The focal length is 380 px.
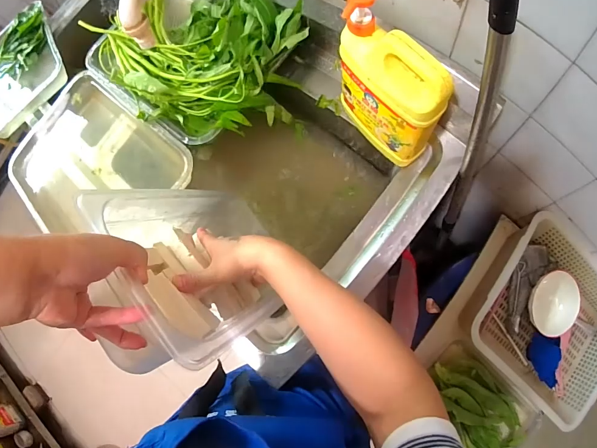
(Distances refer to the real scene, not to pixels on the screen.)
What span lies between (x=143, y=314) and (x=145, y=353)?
7.7 centimetres

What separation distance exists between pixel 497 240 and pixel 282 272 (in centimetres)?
61.8

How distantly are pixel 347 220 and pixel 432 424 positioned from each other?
17.66 inches

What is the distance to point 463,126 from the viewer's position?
1.654ft

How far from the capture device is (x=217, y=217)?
0.543 m

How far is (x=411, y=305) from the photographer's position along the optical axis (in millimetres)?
689

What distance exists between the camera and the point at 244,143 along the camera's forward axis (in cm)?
71.9

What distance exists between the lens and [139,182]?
574mm

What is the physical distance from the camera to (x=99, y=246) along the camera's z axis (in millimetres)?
213

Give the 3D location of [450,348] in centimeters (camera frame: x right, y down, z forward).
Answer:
(33.7, 25.7, 72.2)

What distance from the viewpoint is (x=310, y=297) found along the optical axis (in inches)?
13.99

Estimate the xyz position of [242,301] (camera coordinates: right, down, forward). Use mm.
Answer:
(-69, 99, 471)

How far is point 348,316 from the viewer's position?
0.339 m

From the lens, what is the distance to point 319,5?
49.6 centimetres

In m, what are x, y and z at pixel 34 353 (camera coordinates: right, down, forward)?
(-1.234, 0.646, 1.389)

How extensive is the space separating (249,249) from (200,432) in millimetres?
187
